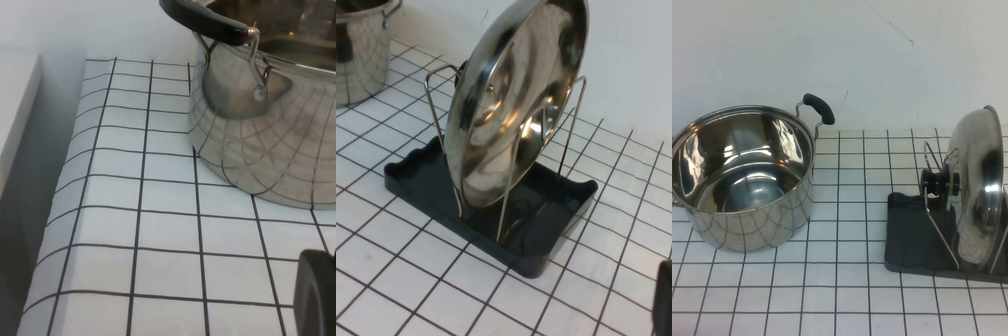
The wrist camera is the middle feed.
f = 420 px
Of point 420,52 and the lid at 514,105, the one sitting further away is point 420,52.
The rack at 541,232 sits 463 mm from the camera.
The z-distance from the camera to point 460,94 is 312 mm.
In the depth comparison of point 350,262 and point 589,234, the closer one is point 350,262.
